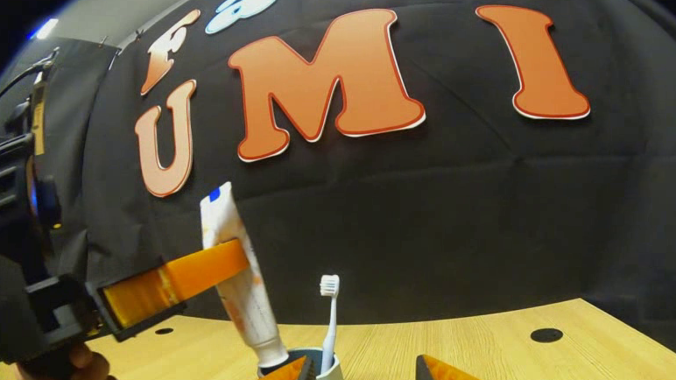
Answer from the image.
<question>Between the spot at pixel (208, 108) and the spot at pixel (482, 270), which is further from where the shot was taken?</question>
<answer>the spot at pixel (208, 108)</answer>
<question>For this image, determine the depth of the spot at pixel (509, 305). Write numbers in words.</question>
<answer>forty-three centimetres</answer>
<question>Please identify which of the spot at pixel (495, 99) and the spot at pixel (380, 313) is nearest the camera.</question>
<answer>the spot at pixel (495, 99)</answer>
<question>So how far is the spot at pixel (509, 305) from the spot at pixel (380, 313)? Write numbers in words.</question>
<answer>twenty-seven centimetres</answer>
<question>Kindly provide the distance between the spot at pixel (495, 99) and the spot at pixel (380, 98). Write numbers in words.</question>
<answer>twenty centimetres</answer>
